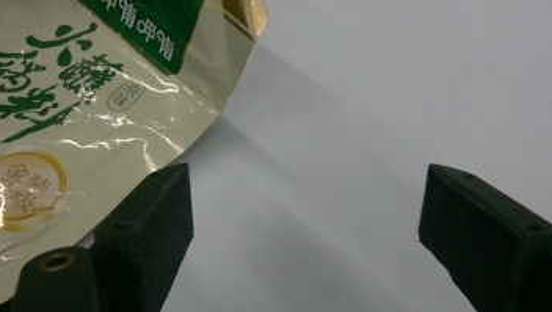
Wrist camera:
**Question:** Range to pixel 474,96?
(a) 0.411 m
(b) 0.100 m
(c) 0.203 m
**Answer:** c

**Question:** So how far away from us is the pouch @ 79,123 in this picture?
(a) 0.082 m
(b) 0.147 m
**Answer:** b

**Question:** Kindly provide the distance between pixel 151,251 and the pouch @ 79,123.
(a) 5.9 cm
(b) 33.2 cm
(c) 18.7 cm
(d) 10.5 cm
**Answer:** d

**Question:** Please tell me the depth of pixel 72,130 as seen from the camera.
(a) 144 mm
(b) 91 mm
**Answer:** a

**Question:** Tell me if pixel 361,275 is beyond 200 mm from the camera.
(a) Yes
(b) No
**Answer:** b

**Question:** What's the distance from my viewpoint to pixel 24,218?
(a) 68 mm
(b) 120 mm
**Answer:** b

